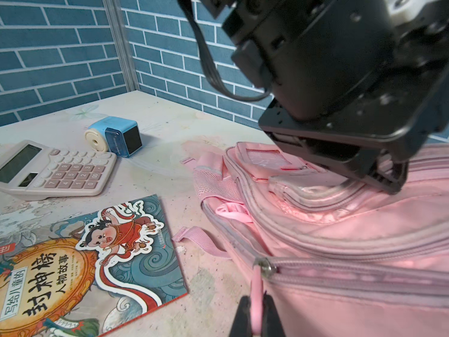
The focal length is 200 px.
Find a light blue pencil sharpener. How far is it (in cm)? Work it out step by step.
Location: (113, 135)
Edge pixels: (110, 151), (117, 117)
Size in pixels = √((117 - 110)² + (151 - 117)²) = 35 px
Actual size ≈ 6.9 cm
Depth = focal length × actual size / size in pixels = 200 × 6.9 / 35 = 39.4 cm
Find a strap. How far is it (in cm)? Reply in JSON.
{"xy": [195, 234], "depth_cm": 30.4}
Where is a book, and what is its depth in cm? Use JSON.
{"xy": [54, 284], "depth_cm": 23.6}
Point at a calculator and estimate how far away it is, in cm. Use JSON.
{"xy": [34, 172], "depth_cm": 33.9}
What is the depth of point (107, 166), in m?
0.392
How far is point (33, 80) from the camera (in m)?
0.553
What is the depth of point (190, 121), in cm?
59.8
